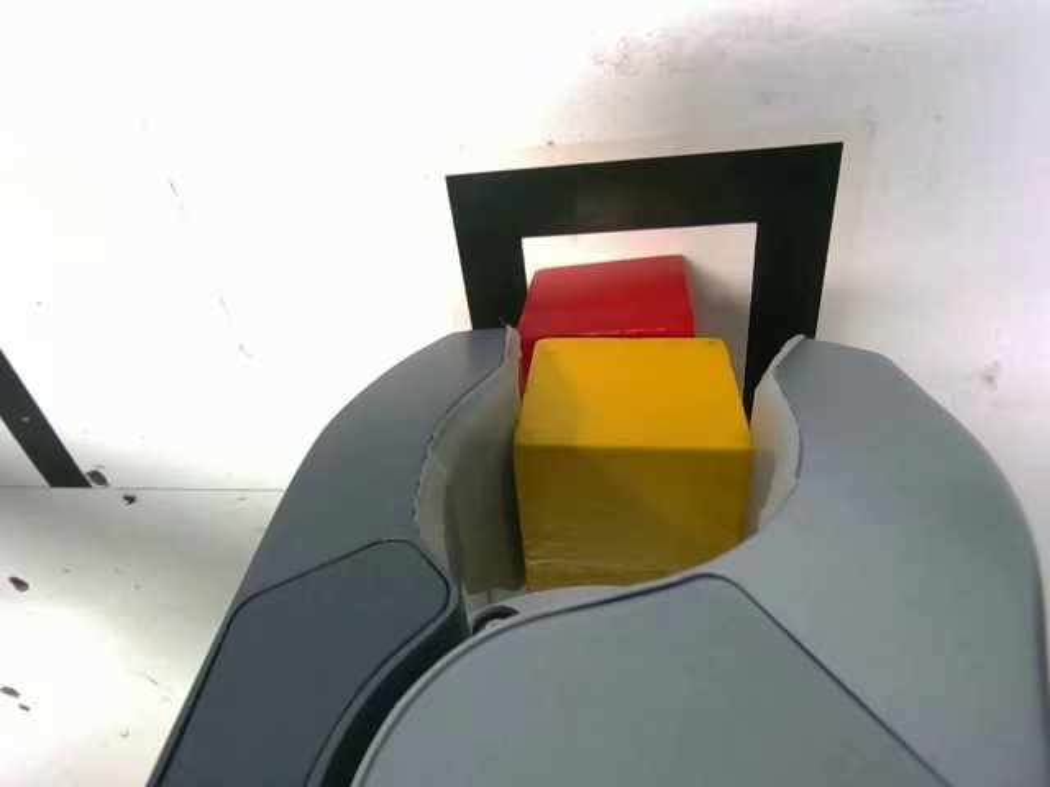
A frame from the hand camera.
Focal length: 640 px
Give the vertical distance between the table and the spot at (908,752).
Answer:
It's 5.4 in up.
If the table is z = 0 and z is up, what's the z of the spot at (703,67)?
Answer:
Its height is 0.0 in.
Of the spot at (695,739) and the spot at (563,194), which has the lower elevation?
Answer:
The spot at (563,194) is lower.
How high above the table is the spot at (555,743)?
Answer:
It's 5.5 in up.
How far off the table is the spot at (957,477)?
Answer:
It's 4.1 in up.
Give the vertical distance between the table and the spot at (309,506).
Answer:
Its height is 4.3 in.
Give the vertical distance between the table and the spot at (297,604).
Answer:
Its height is 4.9 in.
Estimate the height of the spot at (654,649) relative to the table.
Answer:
Its height is 5.1 in.
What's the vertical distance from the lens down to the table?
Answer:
The camera is at 6.5 in.
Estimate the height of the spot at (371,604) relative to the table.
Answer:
Its height is 4.9 in.
